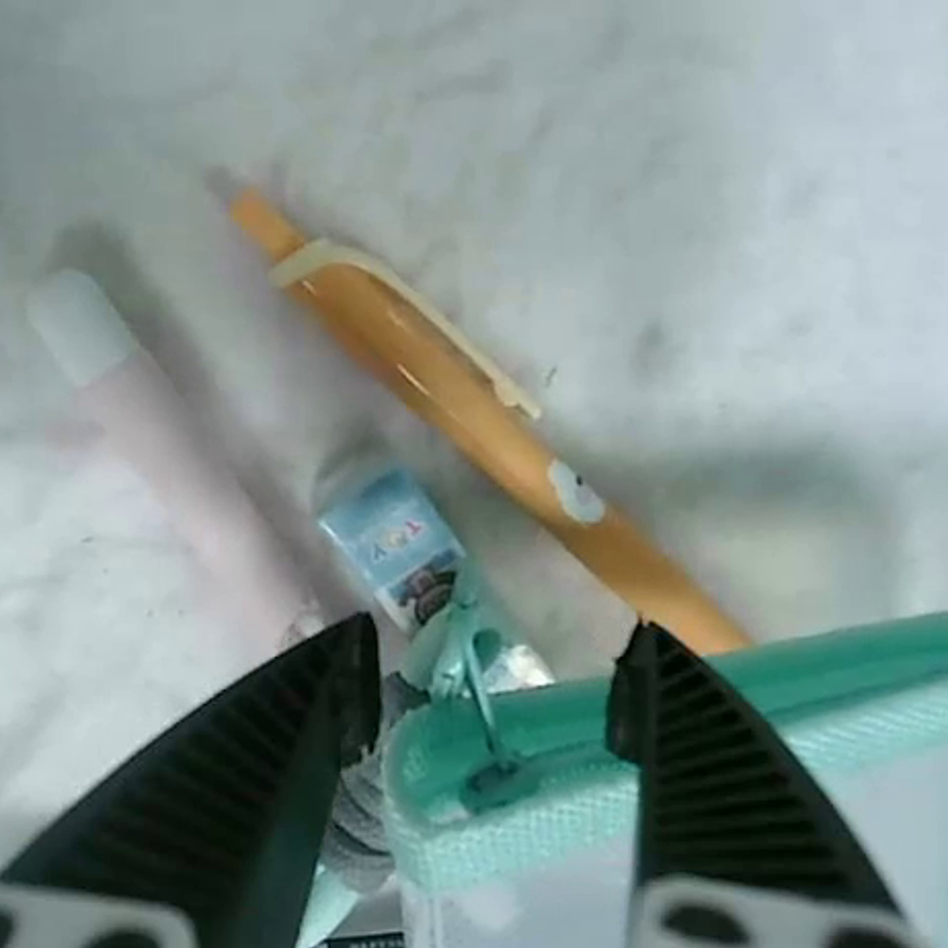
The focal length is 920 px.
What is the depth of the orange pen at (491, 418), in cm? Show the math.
True span ≈ 1.5 cm
Endpoints: (462, 452), (519, 387)
Span in the image = sqrt((519 - 462)^2 + (452 - 387)^2) = 86 px
Depth = focal length * true span / span in the image = 920 * 1.5 / 86 = 16.0 cm
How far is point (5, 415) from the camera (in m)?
0.147
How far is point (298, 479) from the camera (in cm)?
16.1
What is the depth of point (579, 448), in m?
0.172
